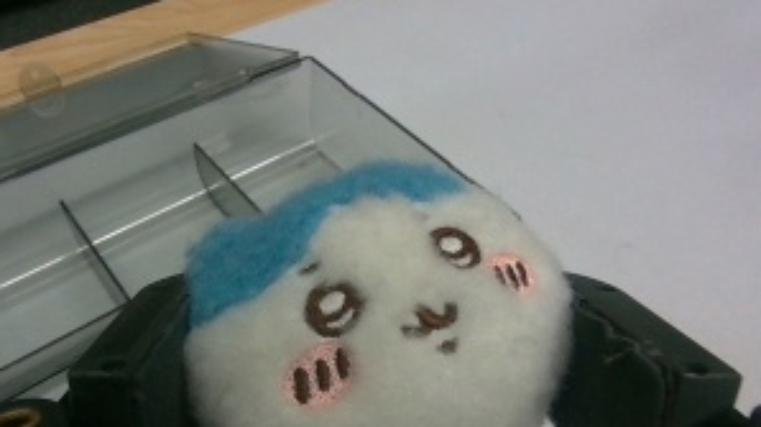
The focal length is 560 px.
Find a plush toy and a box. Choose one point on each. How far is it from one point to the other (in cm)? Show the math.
Plush toy: pixel (379, 338), depth ≈ 6.6 cm
Box: pixel (42, 208), depth ≈ 21.3 cm
Difference across the image ≈ 12.1 cm
Depth difference = 21.3 − 6.6 = 14.7 cm
Total distance = √(difference across the image² + depth difference²) = √(12.1² + 14.7²) = 19.0 cm
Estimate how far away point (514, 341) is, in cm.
6.8
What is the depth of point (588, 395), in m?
0.078
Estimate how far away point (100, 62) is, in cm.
31.5
